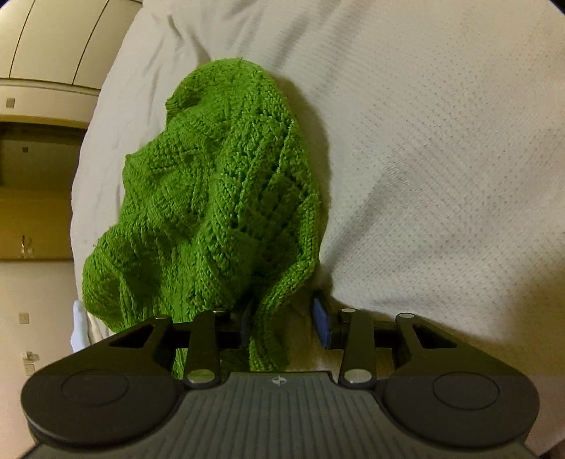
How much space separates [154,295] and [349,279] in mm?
171

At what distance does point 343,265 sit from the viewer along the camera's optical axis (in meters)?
0.124

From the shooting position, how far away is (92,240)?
481 mm

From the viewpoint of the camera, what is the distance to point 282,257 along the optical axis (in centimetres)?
12.6

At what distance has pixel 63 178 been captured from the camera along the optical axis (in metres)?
1.990

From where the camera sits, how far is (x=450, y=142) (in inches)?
3.34

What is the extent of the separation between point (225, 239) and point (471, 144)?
113 millimetres

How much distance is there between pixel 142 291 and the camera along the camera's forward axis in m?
0.205

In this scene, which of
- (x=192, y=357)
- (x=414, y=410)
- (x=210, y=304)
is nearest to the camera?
(x=414, y=410)

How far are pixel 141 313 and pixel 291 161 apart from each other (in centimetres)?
18.7

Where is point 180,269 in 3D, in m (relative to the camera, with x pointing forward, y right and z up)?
(0.184, -0.077, -0.019)

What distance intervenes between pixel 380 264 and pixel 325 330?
0.039 metres

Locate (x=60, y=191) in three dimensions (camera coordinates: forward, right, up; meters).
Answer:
(1.961, -2.325, 0.554)

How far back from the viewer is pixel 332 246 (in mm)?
124

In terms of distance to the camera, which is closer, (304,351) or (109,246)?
(304,351)

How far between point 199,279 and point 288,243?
0.046 meters

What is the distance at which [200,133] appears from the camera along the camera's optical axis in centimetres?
16.2

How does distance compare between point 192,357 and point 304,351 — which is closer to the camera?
point 192,357

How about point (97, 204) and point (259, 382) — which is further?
point (97, 204)

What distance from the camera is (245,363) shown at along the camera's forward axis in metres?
0.126

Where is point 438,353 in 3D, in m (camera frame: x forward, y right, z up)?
(0.061, 0.044, -0.031)

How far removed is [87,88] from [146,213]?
2.058m

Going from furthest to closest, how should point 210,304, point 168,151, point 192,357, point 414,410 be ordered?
point 168,151, point 210,304, point 192,357, point 414,410
